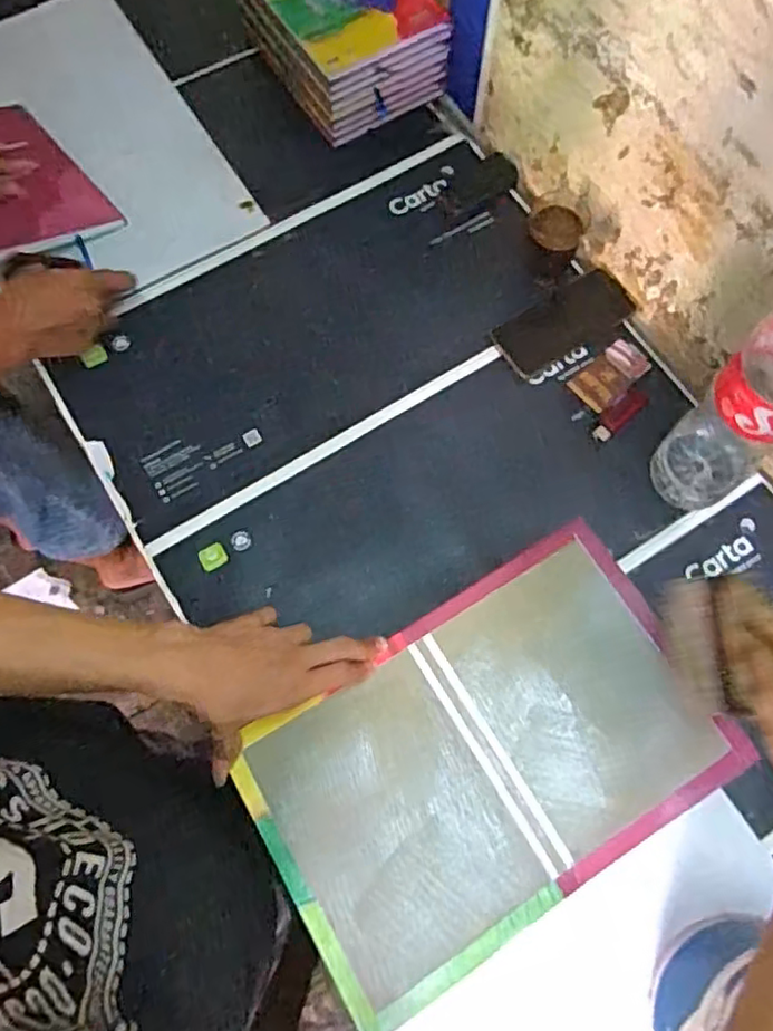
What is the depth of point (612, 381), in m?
0.806
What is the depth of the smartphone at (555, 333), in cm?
84.8
